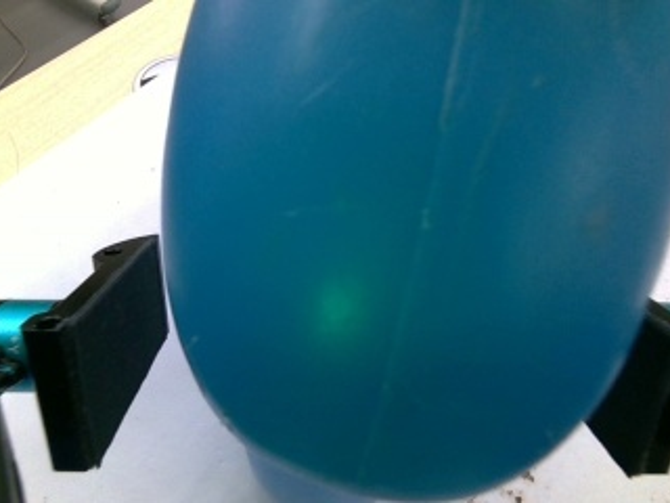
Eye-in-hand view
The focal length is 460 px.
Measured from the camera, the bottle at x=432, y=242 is 5.0 cm away.
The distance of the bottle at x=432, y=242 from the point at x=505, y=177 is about 1.0 cm.
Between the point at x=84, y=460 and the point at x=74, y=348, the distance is 1.9 cm.
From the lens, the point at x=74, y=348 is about 6.3 cm away.
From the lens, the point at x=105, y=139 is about 24.4 cm away.
